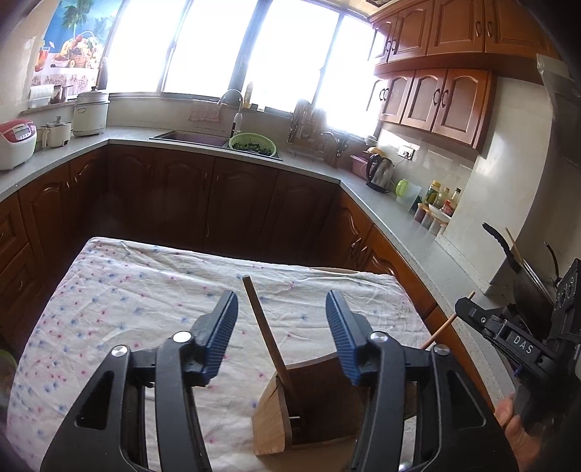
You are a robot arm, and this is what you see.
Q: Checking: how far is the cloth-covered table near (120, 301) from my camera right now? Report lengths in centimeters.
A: I'd estimate 29.2 cm.
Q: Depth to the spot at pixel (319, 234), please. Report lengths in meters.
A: Approximately 1.424 m.
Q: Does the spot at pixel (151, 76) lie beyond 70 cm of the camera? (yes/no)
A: yes
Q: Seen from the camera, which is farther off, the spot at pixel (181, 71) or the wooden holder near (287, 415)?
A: The spot at pixel (181, 71) is more distant.
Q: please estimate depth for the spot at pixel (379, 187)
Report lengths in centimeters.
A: Close to 132.0 cm.
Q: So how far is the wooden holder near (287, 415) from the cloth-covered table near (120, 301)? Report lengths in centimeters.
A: Close to 31.7 cm.
